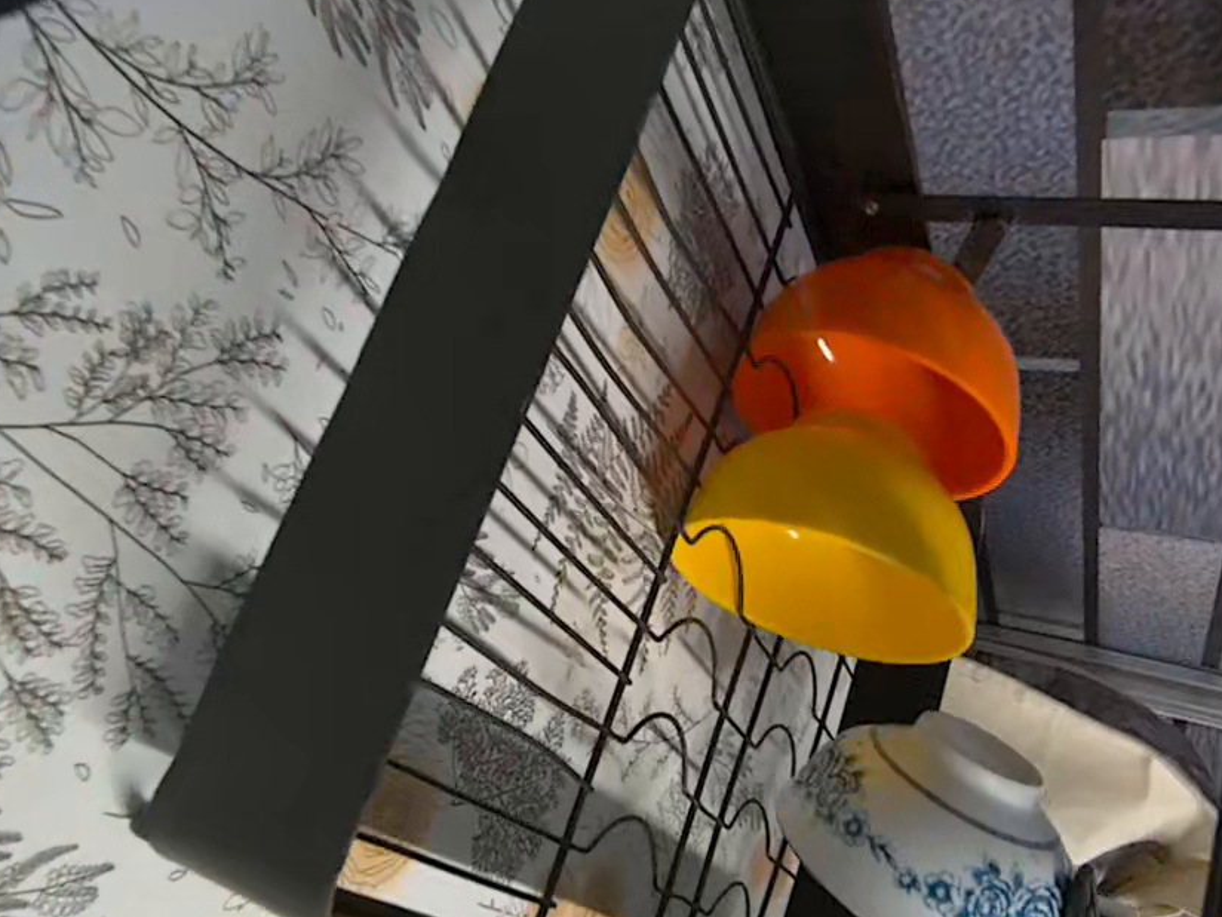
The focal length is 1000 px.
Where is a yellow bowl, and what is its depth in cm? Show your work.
Position in the image: (820, 515)
Edges: (702, 485), (974, 576)
Span in the image = √((974 - 702)² + (576 - 485)²) = 287 px
Real span ≈ 9.2 cm
Distance from the camera = focal length · real span / span in the image = 1000 · 9.2 / 287 = 32.1 cm
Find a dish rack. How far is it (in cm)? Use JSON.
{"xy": [484, 757], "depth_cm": 31.2}
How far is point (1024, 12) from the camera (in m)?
0.393
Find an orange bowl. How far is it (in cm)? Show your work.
Position in the image: (880, 336)
Edges: (765, 315), (1019, 401)
Span in the image = √((1019 - 765)² + (401 - 315)²) = 268 px
Real span ≈ 9.2 cm
Distance from the camera = focal length · real span / span in the image = 1000 · 9.2 / 268 = 34.3 cm
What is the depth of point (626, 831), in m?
0.403
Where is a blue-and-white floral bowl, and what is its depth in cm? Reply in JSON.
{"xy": [909, 812], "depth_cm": 33.5}
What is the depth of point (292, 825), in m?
0.169
